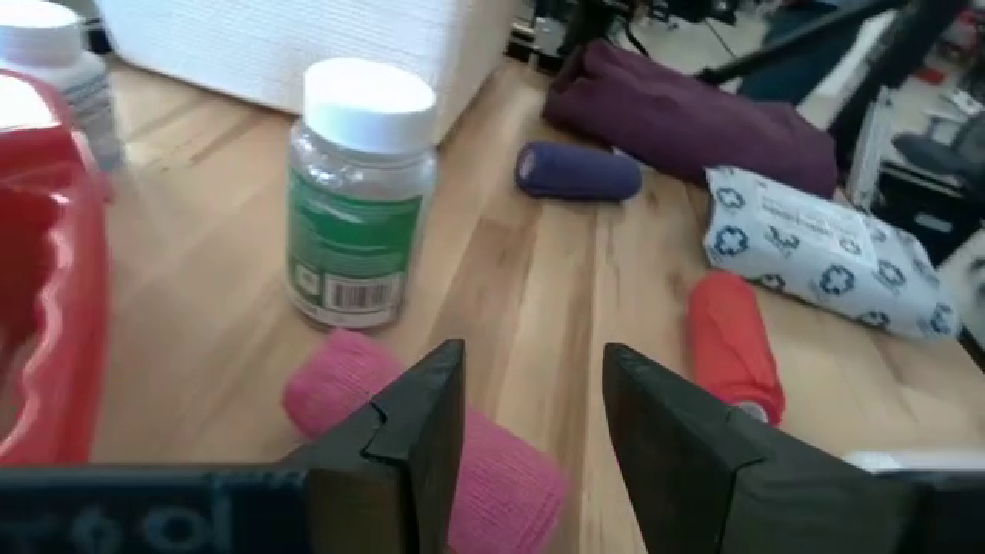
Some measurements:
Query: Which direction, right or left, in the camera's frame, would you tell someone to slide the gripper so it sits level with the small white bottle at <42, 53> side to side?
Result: Left.
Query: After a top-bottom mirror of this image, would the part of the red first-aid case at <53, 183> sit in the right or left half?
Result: Left.
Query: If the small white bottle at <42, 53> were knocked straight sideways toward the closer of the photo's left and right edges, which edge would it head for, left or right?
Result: Left.
